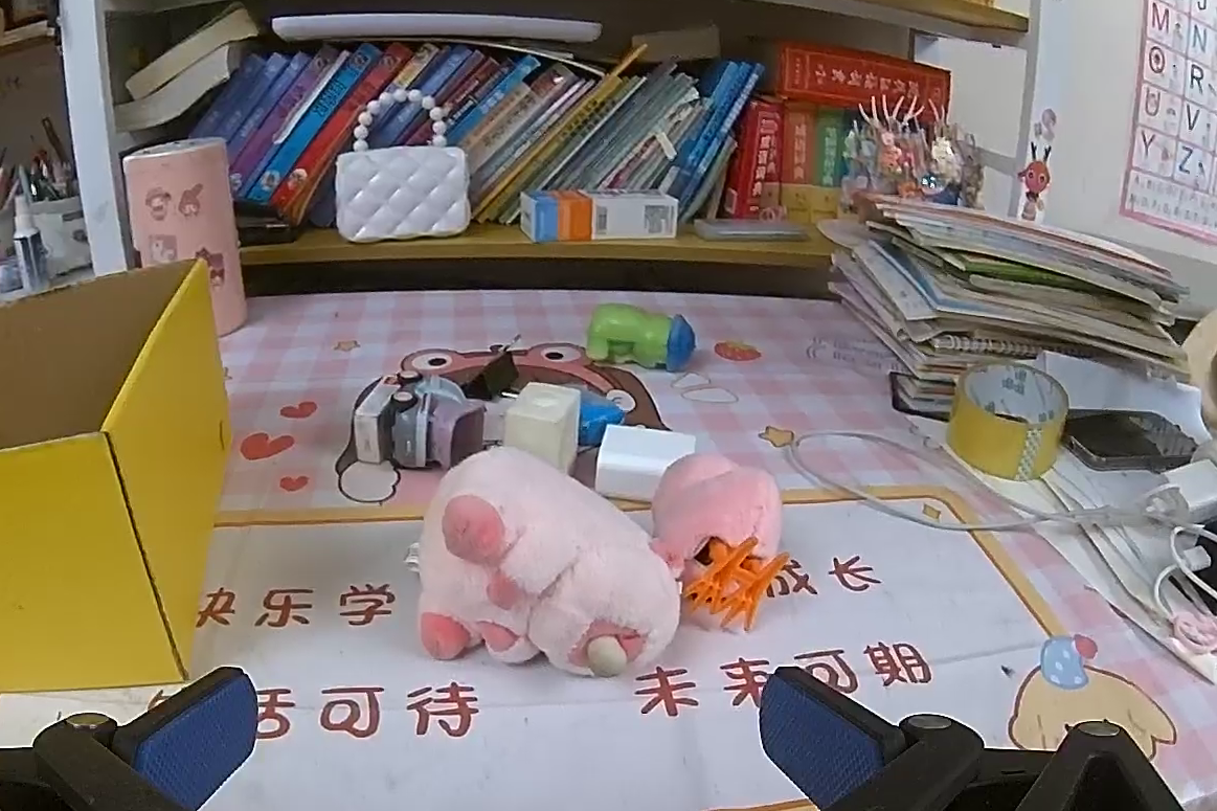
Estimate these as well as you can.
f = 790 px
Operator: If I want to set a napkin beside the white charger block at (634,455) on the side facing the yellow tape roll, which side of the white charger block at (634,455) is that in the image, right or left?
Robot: right
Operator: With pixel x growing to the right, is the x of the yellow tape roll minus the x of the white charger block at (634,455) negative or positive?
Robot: positive
